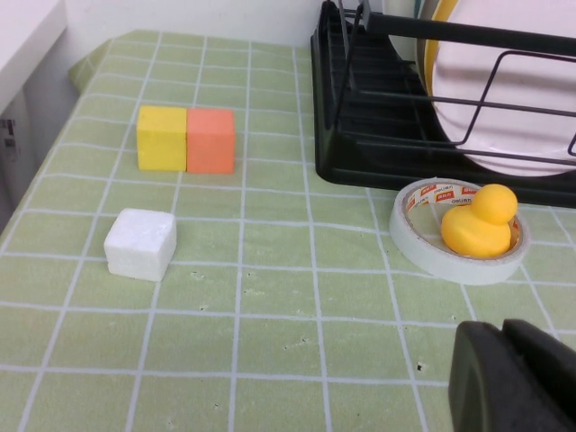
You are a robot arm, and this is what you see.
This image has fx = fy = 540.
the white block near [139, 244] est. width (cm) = 3.9
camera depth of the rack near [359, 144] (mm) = 379
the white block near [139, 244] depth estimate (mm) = 291
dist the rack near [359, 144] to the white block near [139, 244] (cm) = 17.0
